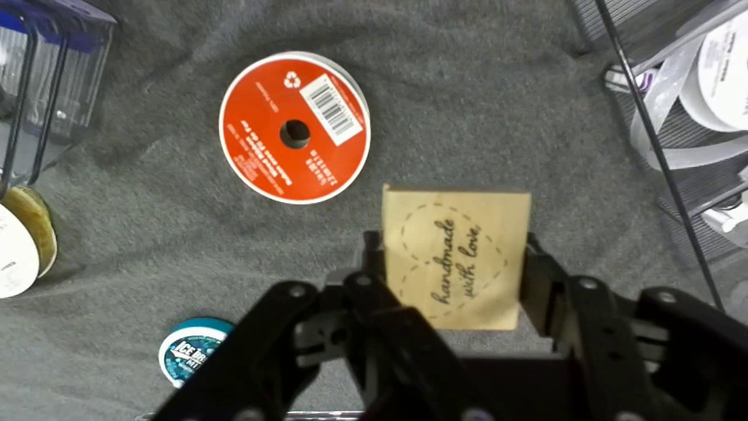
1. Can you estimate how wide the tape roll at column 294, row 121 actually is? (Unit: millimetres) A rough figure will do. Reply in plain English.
My estimate is 100 millimetres.
